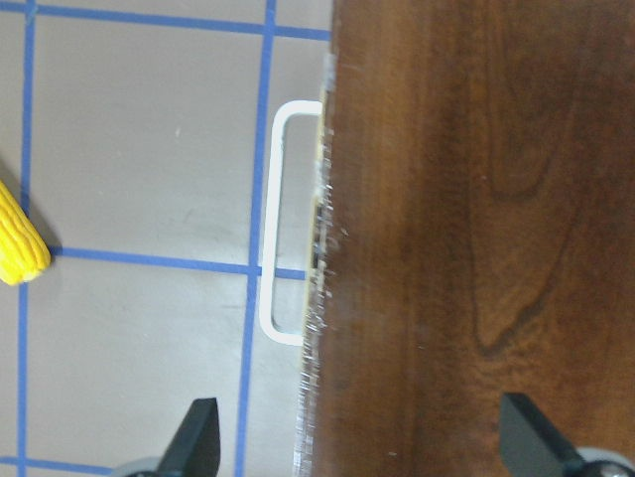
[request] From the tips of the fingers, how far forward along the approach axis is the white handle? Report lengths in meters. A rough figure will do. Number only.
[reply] 0.32
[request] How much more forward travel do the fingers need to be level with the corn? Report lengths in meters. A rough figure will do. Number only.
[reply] 0.28
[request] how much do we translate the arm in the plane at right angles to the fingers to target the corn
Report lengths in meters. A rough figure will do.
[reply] left by 0.30, up by 0.01
